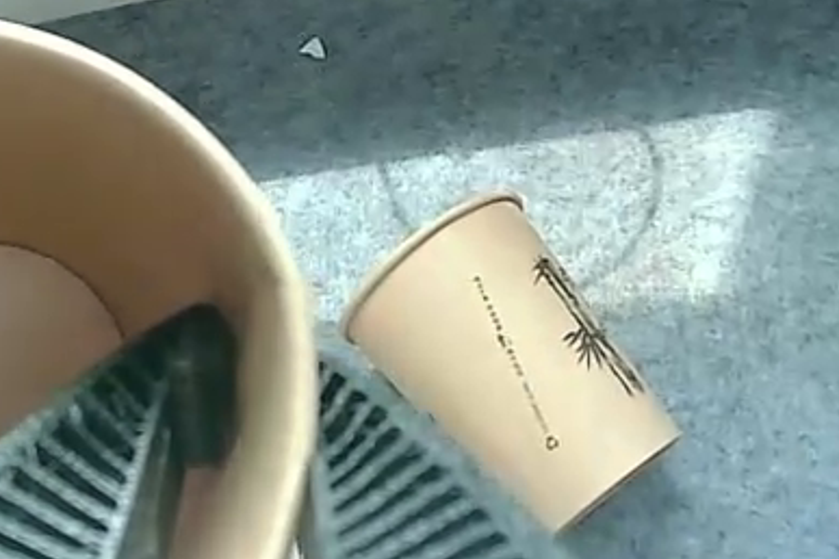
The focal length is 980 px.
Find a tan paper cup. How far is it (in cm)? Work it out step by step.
Location: (471, 317)
Edge pixels: (409, 238), (614, 491)
Apparent size = sqrt((614 - 409)**2 + (491 - 238)**2) = 326 px
True size ~ 8.6 cm
Distance = focal length * true size / apparent size = 980 * 8.6 / 326 = 25.9 cm
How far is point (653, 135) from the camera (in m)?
0.352
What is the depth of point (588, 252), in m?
0.342
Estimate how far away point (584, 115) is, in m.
0.364
